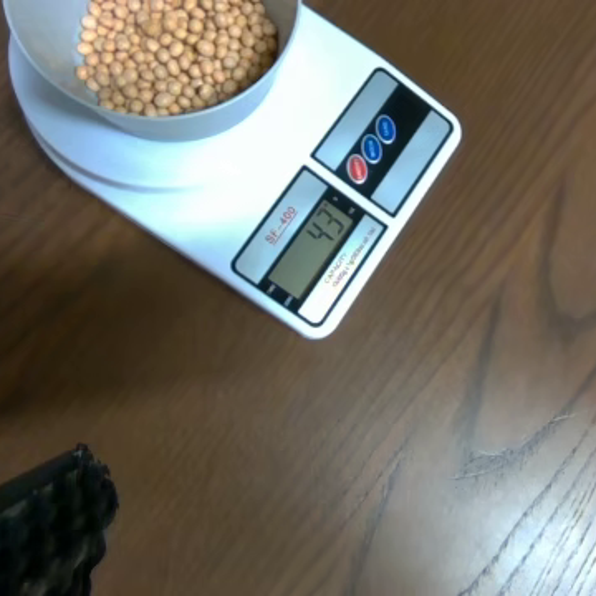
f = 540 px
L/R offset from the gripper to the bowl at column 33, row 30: 14 centimetres to the left.
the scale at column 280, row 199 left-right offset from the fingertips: 4 centimetres to the left.
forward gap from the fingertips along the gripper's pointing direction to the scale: 20 centimetres.
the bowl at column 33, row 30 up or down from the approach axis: Up.
